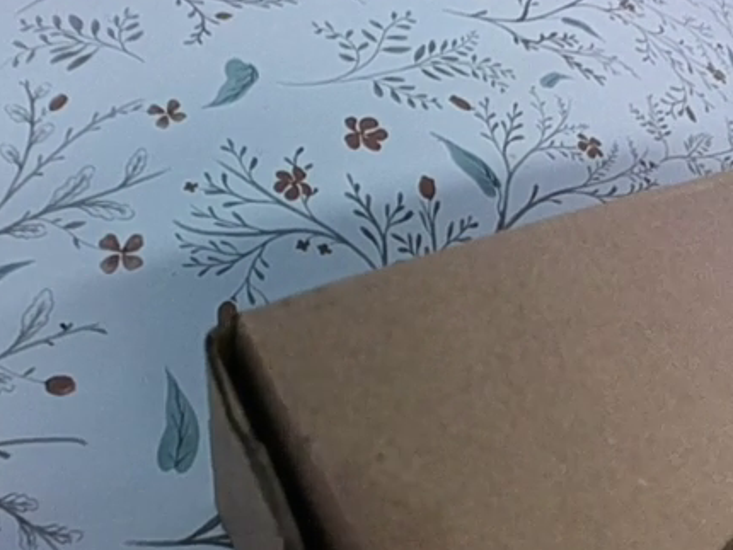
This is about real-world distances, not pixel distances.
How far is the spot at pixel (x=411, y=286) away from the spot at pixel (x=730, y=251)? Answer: Somewhere around 59mm.
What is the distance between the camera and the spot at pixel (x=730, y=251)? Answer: Roughly 85mm.
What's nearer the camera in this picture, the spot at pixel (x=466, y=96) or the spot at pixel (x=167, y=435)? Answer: The spot at pixel (x=167, y=435) is closer.
